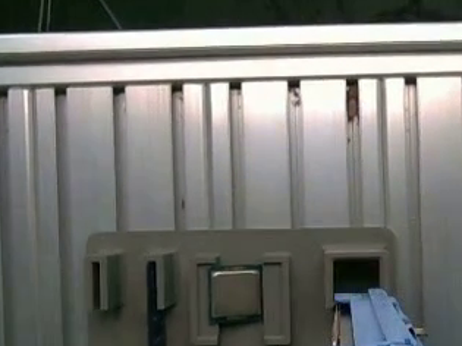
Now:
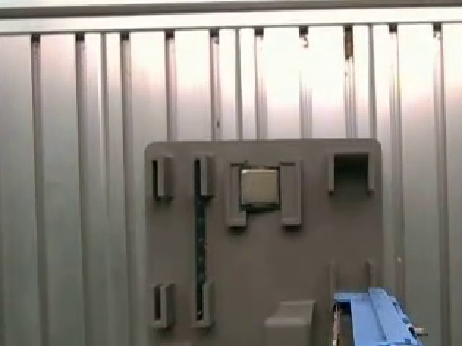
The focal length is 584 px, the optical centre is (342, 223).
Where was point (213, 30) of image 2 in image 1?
[176, 84]
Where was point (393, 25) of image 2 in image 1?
[411, 78]
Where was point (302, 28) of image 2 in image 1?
[292, 81]
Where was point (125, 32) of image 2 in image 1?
[61, 88]
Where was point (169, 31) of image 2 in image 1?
[118, 86]
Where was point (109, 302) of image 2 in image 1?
out of view
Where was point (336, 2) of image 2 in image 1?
[336, 46]
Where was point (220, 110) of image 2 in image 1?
[185, 190]
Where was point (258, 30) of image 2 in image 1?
[235, 84]
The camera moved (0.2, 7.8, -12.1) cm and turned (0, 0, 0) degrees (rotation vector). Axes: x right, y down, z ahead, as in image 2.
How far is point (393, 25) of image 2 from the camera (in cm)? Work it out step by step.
Match in image 1: (411, 78)
Lens distortion: small
With the camera's turn undone = (411, 78) rotated by (0, 0, 0) degrees = (411, 78)
Disparity in y = 78 - 25 = 53 px
Pixels from centre = 78 - 223 = -145 px
Depth = (focal length * move down - pixels from centre * move ahead) / disparity = (584 * 7.8 - (-145) * (-12.1)) / 53 = (4555.2 - 1754.5) / 53 = 2800.7 / 53 = 52.8 cm
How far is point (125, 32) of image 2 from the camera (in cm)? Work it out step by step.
Match in image 1: (61, 88)
Lens distortion: small
With the camera's turn undone = (61, 88) rotated by (0, 0, 0) degrees = (61, 88)
Disparity in x = 61 - 125 = -64 px
Pixels from centre = 61 - 342 = -281 px
Depth = (focal length * move right - pixels from centre * move ahead) / disparity = (584 * 0.2 - (-281) * (-12.1)) / (-64) = (116.8 - 3400.1) / (-64) = -3283.3 / (-64) = 51.3 cm
